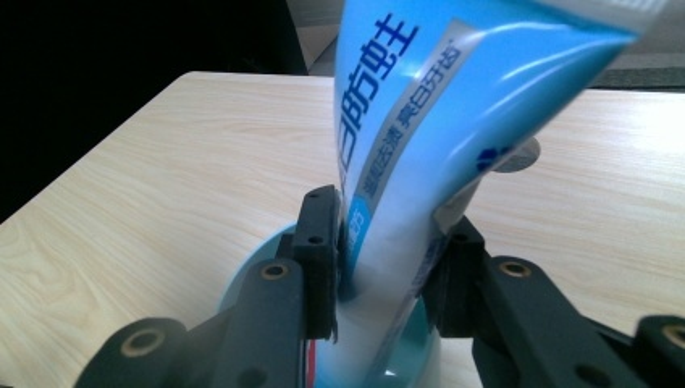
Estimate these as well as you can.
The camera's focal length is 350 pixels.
Which is nearer to us in this shot, the spot at 359,248 or the spot at 672,246? Answer: spot at 359,248
Find the depth of the spot at 370,118. Give it in inches. Answer: 2.5
closer one? the spot at 480,194 / the spot at 458,359 Answer: spot at 458,359
So how far away from us is the spot at 128,283 in this picture? Give it in inches. Answer: 12.4
